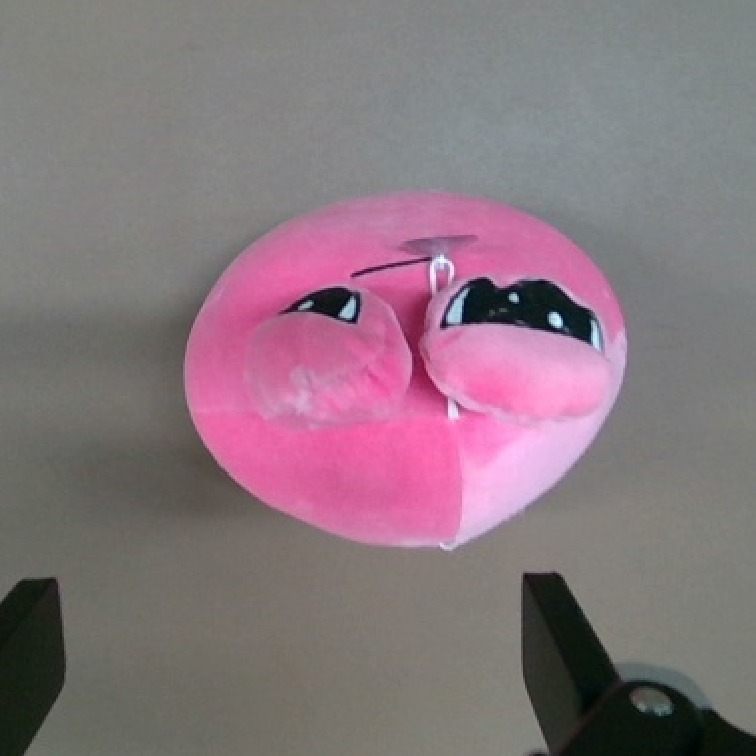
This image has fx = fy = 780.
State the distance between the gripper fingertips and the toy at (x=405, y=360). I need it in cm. The gap is 8 cm.
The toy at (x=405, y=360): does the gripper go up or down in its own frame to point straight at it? Move up.
